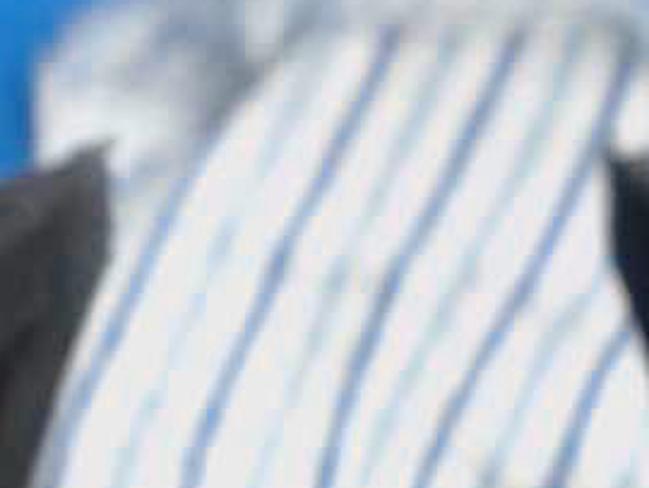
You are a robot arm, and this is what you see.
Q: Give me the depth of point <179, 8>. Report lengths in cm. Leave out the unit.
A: 38.4
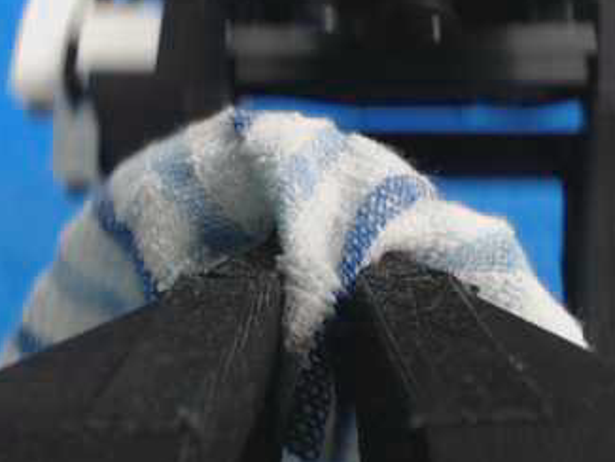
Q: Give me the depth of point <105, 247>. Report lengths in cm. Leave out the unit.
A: 14.6
